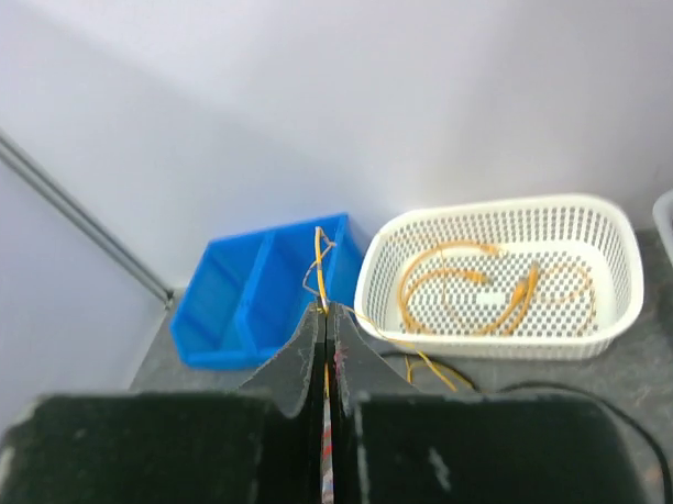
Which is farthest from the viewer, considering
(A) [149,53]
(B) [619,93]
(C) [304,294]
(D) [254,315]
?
(C) [304,294]

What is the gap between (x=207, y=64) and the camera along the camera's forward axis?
581 millimetres

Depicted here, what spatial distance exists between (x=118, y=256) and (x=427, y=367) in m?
0.701

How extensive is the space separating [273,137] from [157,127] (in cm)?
19.1

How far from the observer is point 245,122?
2.102 ft

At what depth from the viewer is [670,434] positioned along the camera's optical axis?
17.71 inches

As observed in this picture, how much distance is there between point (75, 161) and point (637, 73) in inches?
34.16

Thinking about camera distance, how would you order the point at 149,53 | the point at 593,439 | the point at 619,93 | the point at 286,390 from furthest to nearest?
the point at 149,53 > the point at 619,93 > the point at 286,390 > the point at 593,439

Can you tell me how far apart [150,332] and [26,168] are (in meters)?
0.426

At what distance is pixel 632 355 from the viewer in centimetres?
51.4

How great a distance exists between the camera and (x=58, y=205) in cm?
82.9

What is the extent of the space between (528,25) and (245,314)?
53.7cm

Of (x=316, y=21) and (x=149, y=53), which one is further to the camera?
(x=149, y=53)

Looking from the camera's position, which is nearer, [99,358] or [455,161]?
[455,161]

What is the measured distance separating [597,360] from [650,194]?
0.261m

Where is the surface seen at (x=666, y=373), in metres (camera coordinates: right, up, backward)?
(0.377, -0.139, -0.487)

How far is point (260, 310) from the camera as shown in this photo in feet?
2.321

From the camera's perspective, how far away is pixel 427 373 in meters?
0.596

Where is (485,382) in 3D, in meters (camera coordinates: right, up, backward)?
(0.196, -0.172, -0.565)

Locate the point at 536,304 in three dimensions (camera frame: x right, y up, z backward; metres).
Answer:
(0.281, -0.074, -0.603)

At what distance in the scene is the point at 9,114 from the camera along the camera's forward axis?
71.3 centimetres

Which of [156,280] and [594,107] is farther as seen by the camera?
[156,280]

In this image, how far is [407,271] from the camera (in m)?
0.731
